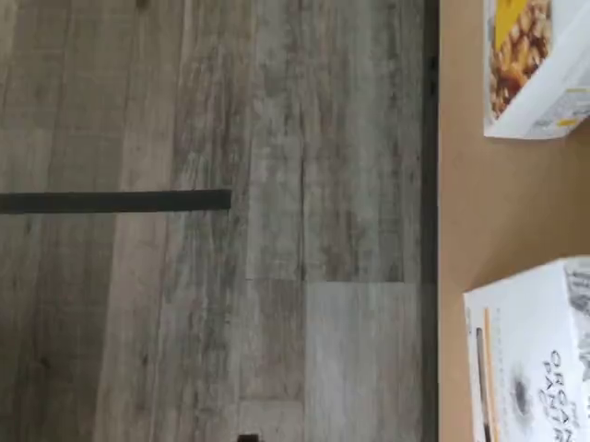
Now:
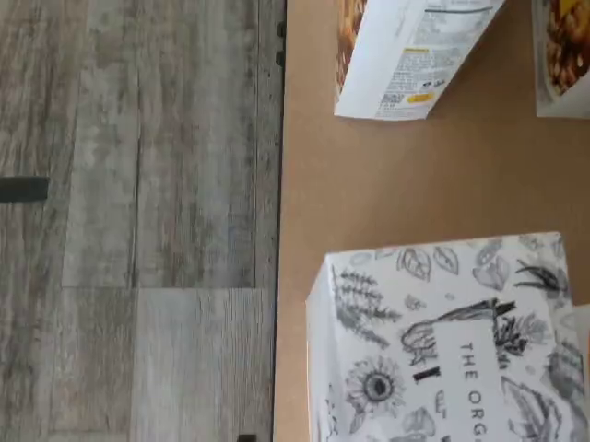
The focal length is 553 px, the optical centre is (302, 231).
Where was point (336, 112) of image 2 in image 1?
[486, 133]
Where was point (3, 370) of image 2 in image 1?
[201, 347]
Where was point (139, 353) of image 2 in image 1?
[309, 334]
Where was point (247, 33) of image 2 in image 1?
[391, 62]
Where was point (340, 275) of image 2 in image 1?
[572, 274]
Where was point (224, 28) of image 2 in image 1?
[371, 58]
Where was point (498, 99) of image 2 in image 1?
out of view
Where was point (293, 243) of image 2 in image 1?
[451, 245]
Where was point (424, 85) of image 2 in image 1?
[574, 113]
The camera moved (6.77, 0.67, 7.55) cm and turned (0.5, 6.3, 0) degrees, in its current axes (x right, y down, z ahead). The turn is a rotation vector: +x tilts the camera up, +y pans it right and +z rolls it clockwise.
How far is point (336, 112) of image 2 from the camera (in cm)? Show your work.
Same point in image 1: (486, 133)
Lens distortion: small
With the camera's turn undone = (486, 133) rotated by (-0.5, -6.3, 0) degrees = (420, 141)
Shift in x = 420 − 336 = 84 px
Pixels from centre = 420 − 302 = 118 px
Depth = (focal length × move right − pixels from centre × move ahead) / shift = (553 × 6.77 − 118 × 7.55) / 84 = (3743.81 − 890.9) / 84 = 2852.91 / 84 = 34.0 cm
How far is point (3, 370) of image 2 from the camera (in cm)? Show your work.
Same point in image 1: (201, 347)
Lens distortion: small
With the camera's turn undone = (201, 347) rotated by (-0.5, -6.3, 0) degrees = (136, 355)
Shift in x = 136 − 3 = 133 px
Pixels from centre = 136 − 302 = -166 px
Depth = (focal length × move right − pixels from centre × move ahead) / shift = (553 × 6.77 − (-166) × 7.55) / 133 = (3743.81 − (-1253.3)) / 133 = 4997.11 / 133 = 37.6 cm
